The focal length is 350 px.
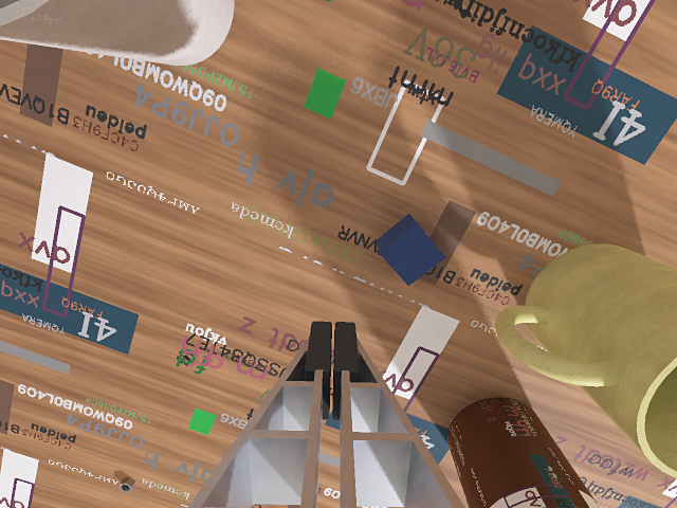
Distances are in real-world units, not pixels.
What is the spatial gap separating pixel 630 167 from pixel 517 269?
0.081m

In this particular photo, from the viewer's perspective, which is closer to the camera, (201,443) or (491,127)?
(491,127)

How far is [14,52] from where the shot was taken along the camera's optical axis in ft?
0.606

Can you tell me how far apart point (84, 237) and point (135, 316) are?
59mm

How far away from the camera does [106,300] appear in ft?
0.753

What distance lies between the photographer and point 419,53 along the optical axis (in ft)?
0.589

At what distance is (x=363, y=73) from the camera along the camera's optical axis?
0.183m

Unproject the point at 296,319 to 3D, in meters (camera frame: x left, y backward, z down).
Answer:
(0.028, -0.230, 0.043)

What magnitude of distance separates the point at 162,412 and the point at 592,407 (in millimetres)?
311

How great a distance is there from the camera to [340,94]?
0.613 ft

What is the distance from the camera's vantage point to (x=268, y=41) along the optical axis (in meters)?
0.180

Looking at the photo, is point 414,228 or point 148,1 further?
point 414,228

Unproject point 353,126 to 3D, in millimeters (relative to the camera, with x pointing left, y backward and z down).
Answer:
(-8, -192, -70)

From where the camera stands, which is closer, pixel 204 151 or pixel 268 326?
pixel 204 151

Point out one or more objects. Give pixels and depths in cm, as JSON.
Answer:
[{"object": "nut", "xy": [127, 485], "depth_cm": 27.5}, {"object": "cube", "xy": [408, 250], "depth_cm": 18.6}, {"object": "mug", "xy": [613, 330], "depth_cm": 15.4}]

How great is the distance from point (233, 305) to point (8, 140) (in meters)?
0.158

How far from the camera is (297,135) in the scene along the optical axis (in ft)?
0.636

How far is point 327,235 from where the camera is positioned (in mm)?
212
